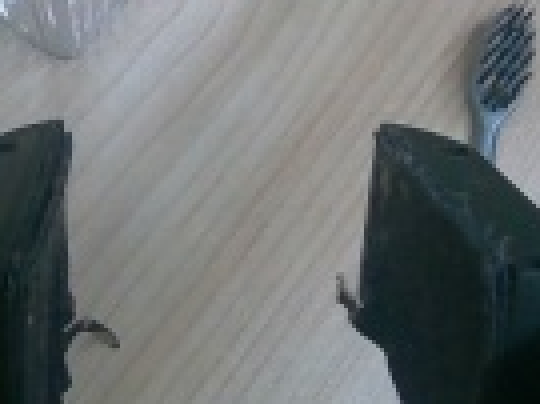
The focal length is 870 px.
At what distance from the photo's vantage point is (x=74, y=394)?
203mm

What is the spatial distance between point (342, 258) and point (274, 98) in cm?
4.5

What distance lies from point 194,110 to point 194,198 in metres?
0.02

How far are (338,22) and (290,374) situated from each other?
95 mm

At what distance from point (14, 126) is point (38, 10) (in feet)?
0.11

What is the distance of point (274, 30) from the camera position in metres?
0.24

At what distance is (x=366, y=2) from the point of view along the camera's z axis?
0.24 m

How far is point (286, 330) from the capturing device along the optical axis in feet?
0.70

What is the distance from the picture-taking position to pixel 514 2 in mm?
249

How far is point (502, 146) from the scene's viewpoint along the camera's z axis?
0.775 feet

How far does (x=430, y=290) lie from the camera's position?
0.302 ft

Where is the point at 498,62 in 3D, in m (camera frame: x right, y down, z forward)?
(0.056, -0.036, 0.229)

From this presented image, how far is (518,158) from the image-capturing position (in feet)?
0.77

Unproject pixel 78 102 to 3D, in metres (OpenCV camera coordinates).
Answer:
(-0.051, -0.026, 0.223)

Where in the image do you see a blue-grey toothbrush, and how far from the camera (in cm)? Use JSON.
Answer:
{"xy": [498, 66], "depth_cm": 22.9}
